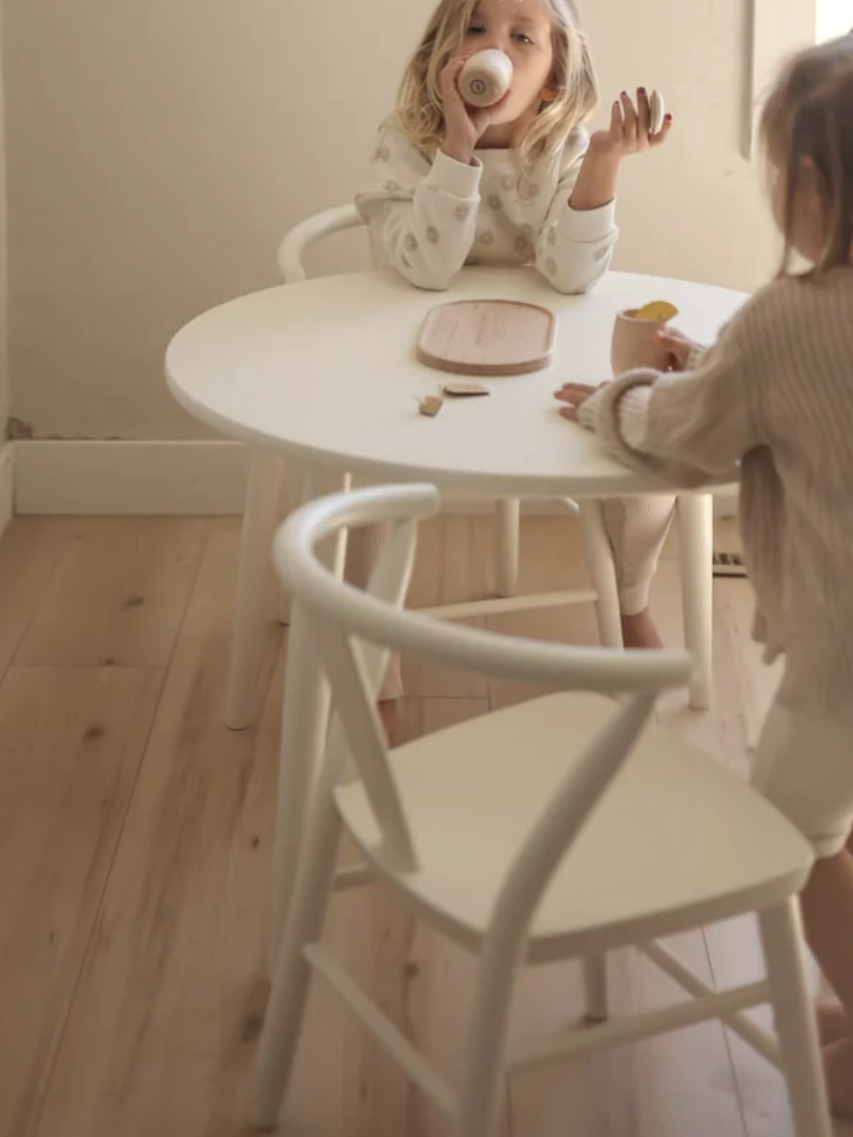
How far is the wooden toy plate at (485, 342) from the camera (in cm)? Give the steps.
Edge pixels: (418, 335), (554, 338)
Real span ≈ 14.3 cm
Apparent span = √((554 - 418)² + (338 - 335)²) = 136 px
Focal length ≈ 1760 px
Distance from the camera = focal length × real span / apparent span = 1760 × 14.3 / 136 = 185.1 cm
